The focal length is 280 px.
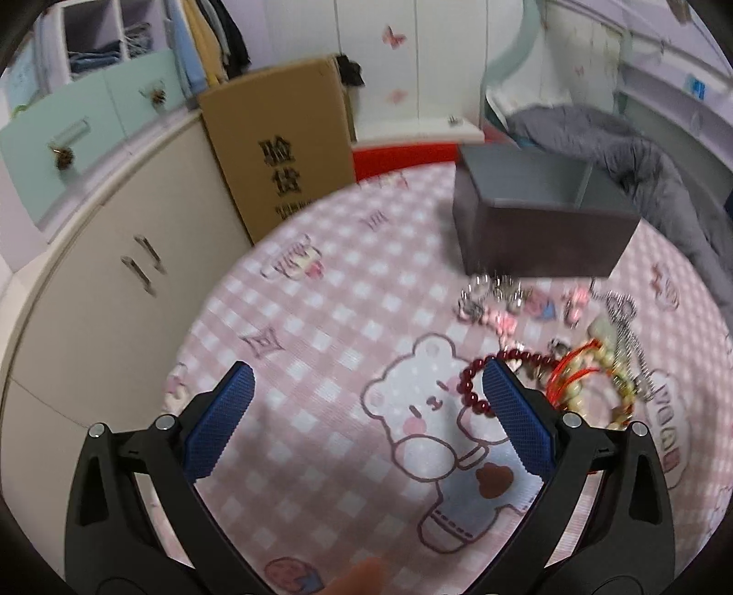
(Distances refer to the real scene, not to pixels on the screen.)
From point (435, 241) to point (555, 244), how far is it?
97 mm

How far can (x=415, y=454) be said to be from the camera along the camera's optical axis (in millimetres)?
126

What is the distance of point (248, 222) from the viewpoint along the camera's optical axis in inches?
39.29

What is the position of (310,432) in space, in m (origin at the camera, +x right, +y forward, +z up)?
(-0.032, 0.138, -0.082)

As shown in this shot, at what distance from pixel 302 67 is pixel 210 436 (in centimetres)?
84.6

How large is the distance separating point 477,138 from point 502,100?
0.32m

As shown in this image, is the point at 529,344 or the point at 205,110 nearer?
the point at 529,344

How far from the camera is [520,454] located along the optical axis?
0.07 m

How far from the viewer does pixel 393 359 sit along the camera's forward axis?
0.16 meters

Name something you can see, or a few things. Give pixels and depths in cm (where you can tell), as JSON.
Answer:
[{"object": "silver chain", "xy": [627, 338]}, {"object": "dark red bead bracelet", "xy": [476, 380]}, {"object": "cardboard box", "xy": [279, 146], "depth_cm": 79.1}, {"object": "pink checked tablecloth", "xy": [320, 320], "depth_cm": 18.8}, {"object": "open grey box", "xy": [540, 215], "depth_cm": 14.9}]

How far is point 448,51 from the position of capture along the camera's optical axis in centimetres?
106.4

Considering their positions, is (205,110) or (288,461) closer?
(288,461)

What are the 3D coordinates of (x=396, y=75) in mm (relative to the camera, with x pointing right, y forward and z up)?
(143, 1180, 1082)

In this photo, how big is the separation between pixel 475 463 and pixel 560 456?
0.262 ft

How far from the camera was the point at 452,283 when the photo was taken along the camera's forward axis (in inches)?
7.76

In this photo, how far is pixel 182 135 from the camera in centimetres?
60.7

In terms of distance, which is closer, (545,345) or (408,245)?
(545,345)

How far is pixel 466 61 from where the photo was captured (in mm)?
1100
